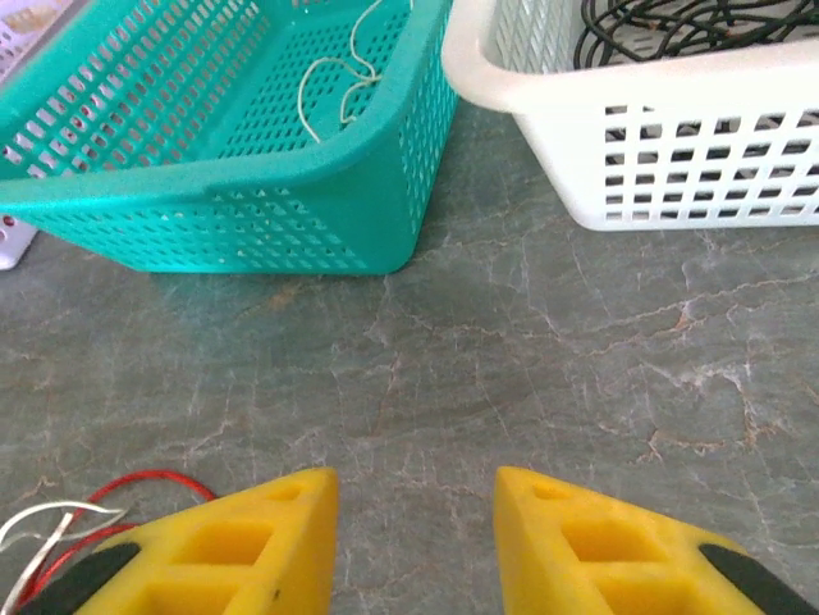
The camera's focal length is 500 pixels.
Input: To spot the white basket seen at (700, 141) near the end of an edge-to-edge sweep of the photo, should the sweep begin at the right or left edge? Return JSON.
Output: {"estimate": "left"}
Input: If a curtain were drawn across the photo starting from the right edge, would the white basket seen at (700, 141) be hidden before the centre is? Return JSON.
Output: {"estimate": "yes"}
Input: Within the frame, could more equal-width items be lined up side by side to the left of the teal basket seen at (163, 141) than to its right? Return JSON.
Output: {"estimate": "no"}
